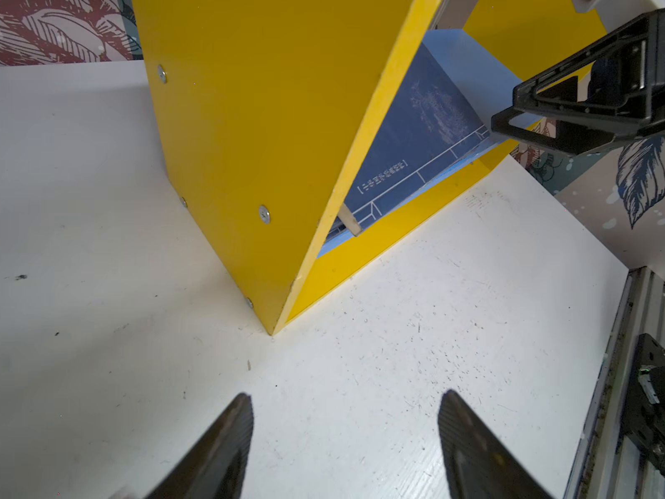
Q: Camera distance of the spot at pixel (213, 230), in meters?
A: 0.268
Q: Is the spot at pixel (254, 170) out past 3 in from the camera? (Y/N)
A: Y
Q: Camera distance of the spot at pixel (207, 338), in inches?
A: 10.1
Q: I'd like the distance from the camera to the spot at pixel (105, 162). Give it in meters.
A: 0.310
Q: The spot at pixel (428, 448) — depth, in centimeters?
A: 26.6
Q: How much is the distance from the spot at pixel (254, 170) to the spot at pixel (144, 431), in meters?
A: 0.200
